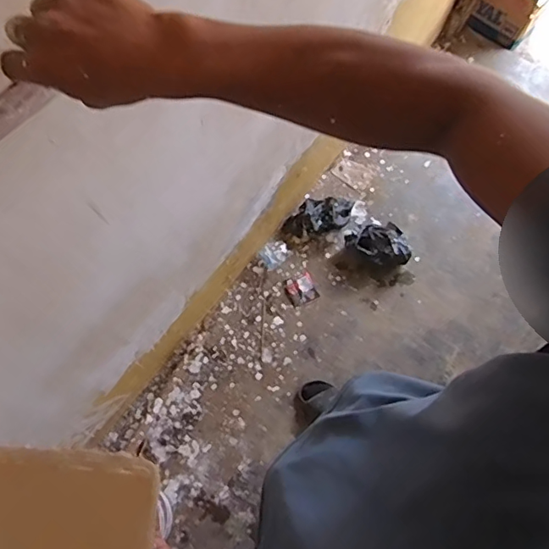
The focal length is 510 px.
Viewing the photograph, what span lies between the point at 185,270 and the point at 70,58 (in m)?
0.804

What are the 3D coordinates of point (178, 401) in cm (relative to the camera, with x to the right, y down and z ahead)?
(-26.3, 34.6, 139.6)

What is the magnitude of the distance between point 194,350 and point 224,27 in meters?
1.161

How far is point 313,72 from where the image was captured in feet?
1.215

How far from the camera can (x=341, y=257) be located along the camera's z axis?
1557mm

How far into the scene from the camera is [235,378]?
1.432 metres

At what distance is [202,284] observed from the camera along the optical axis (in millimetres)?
1281

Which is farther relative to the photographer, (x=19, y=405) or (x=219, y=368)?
(x=219, y=368)

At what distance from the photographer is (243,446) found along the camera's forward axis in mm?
1374

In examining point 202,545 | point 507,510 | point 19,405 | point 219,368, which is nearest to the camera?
point 507,510

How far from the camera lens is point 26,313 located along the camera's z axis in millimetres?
711

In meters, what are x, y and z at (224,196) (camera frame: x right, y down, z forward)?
(-0.101, -0.158, 1.027)

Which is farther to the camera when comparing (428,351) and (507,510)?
(428,351)

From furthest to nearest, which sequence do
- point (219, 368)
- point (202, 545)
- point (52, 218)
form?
point (219, 368), point (202, 545), point (52, 218)

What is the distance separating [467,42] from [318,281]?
1.078 metres

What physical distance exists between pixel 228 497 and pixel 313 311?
1.829 ft

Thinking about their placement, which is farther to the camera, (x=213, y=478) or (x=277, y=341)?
(x=277, y=341)

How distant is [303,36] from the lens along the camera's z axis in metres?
0.358

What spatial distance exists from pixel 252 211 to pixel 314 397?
53.5 cm

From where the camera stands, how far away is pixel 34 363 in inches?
30.92

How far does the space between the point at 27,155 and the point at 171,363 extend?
3.178ft

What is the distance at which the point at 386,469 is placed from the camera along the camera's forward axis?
1.246 feet

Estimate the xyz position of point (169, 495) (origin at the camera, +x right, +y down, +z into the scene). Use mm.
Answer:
(-271, 567, 1312)
